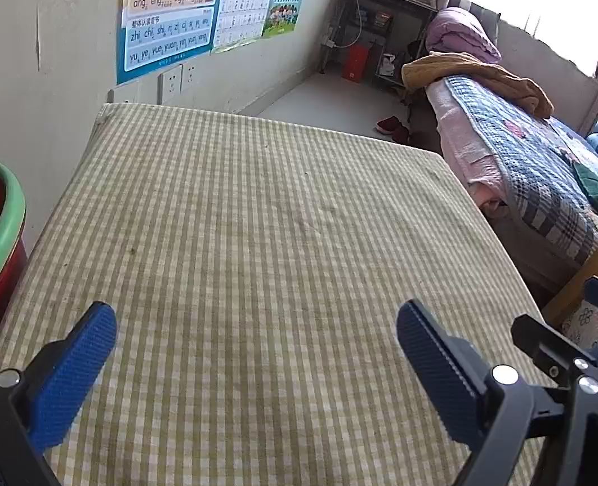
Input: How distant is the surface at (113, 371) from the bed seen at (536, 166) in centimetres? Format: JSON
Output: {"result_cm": 76.3}
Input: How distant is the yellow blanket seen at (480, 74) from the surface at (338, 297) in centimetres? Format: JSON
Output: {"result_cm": 146.2}
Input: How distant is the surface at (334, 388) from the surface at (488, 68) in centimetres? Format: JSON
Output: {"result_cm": 156.9}
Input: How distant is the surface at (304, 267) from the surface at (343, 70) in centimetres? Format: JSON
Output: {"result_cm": 235.4}
